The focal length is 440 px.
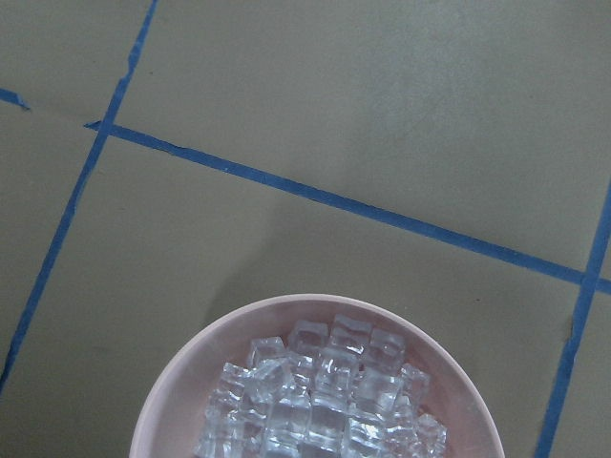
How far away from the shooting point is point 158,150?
371 millimetres

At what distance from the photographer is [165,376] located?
24.5 cm

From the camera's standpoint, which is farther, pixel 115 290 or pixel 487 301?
pixel 115 290

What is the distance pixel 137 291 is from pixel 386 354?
0.672 ft

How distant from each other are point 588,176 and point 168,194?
0.330m

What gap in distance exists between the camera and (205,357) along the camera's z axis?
0.894 feet

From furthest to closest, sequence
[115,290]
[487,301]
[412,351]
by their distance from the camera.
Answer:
[115,290]
[487,301]
[412,351]

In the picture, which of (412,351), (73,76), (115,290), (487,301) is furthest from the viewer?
(73,76)

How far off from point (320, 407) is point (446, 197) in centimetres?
18.2

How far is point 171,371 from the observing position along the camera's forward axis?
247mm

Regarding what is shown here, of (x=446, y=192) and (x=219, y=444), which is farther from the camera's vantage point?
(x=446, y=192)

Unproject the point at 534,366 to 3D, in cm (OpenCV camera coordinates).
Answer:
(16.5, 10.1, 32.1)

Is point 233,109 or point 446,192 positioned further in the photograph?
point 233,109

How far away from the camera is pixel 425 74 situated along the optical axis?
35.9cm

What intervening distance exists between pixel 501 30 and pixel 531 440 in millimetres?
316

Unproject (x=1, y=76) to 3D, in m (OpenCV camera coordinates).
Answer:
(-0.274, -0.136, 0.394)

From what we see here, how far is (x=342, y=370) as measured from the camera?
0.904 feet

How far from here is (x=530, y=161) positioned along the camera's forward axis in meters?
0.341

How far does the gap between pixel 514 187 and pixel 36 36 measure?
0.431 metres

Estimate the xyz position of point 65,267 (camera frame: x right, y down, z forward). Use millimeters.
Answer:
(-200, 33, 365)

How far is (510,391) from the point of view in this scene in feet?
1.050

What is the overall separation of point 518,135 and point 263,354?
0.255 metres

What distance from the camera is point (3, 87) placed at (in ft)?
1.289
